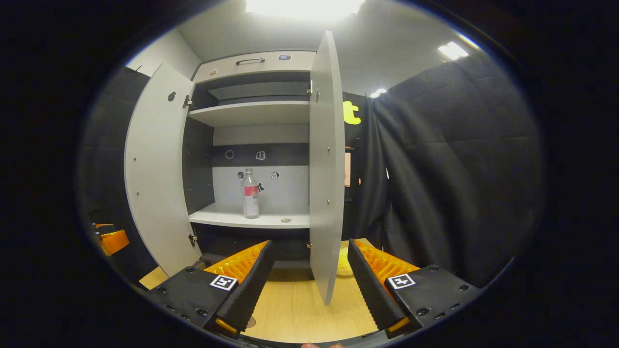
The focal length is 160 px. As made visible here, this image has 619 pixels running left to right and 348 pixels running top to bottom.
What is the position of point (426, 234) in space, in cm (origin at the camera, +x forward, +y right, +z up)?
(63.9, 67.7, -37.2)

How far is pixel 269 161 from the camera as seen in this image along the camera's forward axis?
717 millimetres

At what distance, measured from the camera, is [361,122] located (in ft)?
3.712

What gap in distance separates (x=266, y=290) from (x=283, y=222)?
38.0 cm

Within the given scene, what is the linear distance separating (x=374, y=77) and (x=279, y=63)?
1265mm

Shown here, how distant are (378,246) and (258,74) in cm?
143.6

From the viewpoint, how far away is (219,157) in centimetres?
67.7

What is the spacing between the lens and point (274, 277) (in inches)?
21.98

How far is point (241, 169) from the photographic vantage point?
2.299 feet

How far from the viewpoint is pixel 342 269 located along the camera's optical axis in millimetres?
575

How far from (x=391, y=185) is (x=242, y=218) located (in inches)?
39.39

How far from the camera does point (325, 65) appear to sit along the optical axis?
0.237 metres

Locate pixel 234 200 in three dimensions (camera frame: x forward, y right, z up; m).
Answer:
(0.706, -0.383, -0.134)

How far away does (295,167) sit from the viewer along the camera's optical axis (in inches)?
29.05

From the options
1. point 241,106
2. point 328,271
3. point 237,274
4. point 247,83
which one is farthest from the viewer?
point 247,83

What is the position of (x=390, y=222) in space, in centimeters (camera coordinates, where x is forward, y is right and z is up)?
(98.4, 59.8, -37.4)

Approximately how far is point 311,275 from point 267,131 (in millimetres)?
821

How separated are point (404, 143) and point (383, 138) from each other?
234 mm

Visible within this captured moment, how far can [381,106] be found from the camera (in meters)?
1.056

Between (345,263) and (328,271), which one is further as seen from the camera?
(345,263)

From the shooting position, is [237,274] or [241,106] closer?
[237,274]

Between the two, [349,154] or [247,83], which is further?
[349,154]

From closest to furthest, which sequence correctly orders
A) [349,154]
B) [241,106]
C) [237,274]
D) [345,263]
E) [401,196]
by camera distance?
1. [237,274]
2. [241,106]
3. [345,263]
4. [401,196]
5. [349,154]
